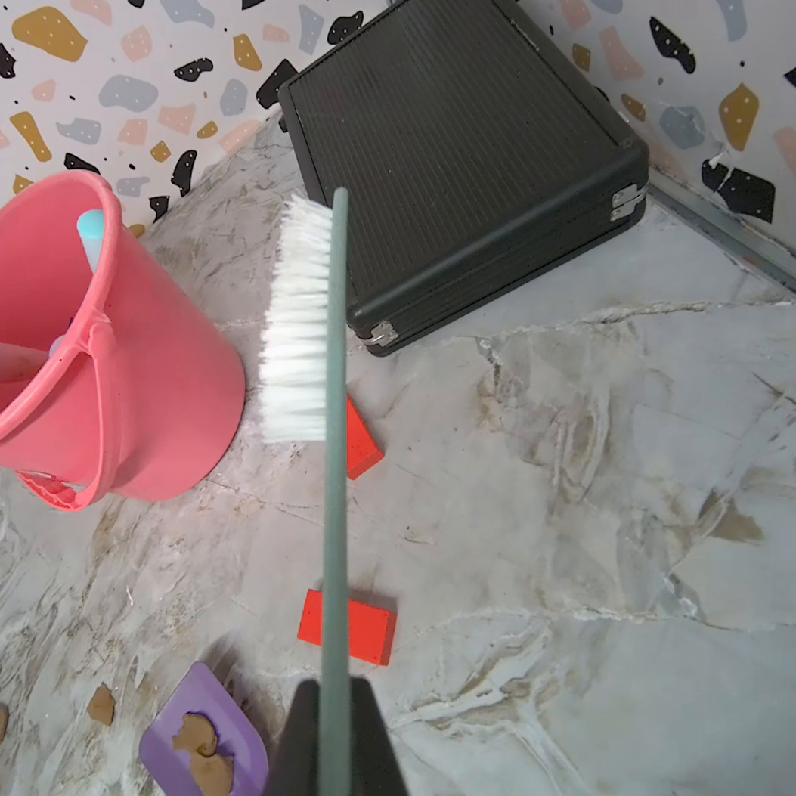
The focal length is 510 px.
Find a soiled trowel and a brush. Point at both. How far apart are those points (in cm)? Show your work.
Soiled trowel: pixel (168, 768), depth ≈ 33.4 cm
Brush: pixel (298, 320), depth ≈ 12.3 cm
Difference in the image plane ≈ 25.7 cm
Depth difference = 33.4 − 12.3 = 21.1 cm
Straight-line distance = √(difference in the image plane² + depth difference²) = √(25.7² + 21.1²) = 33.3 cm
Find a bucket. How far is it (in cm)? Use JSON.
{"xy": [152, 376], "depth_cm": 33.9}
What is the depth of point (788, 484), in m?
0.259
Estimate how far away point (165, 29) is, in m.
0.540
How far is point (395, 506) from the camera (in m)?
0.349
